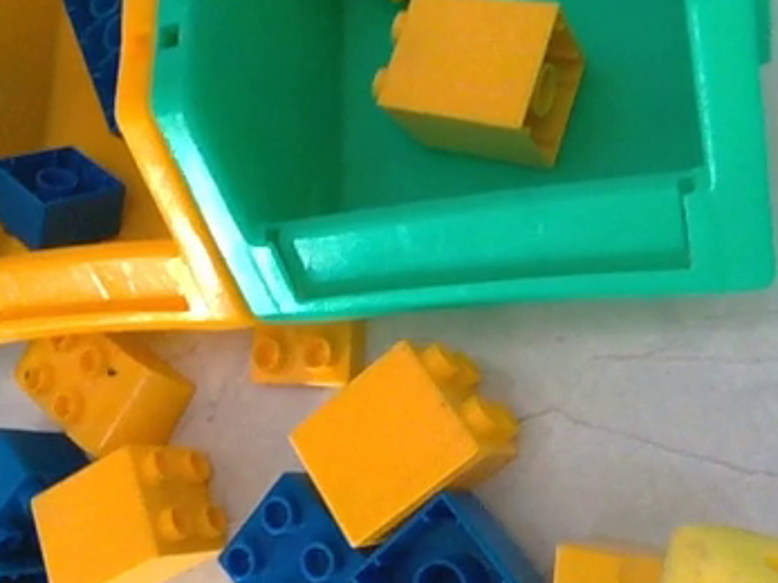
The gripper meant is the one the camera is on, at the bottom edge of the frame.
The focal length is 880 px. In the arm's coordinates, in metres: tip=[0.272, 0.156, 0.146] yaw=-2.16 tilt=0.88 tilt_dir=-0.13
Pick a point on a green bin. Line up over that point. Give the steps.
Green bin: pixel (496, 252)
Going straight down, the gripper lands at: (559, 548)
Offset right in the picture ≈ -0.006 m
Offset up in the picture ≈ 0.062 m
Picture right, in the arm's axes = (cos(yaw), sin(yaw)) = (cos(-2.16), sin(-2.16)) = (-0.556, -0.831)
Picture up, in the arm's axes = (-sin(yaw), cos(yaw)) = (0.831, -0.556)
Move = offset right × picture right + offset up × picture up = -0.006 × (-0.556, -0.831) + 0.062 × (0.831, -0.556) = (0.055, -0.029) m
New position = tip + move = (0.272, 0.156) + (0.055, -0.029) = (0.327, 0.127) m
Length of the move = √(0.055² + (-0.029)²) = 0.062 m
Lined up to begin with (within 0.02 m)? 0.062 ≥ 0.02, so no
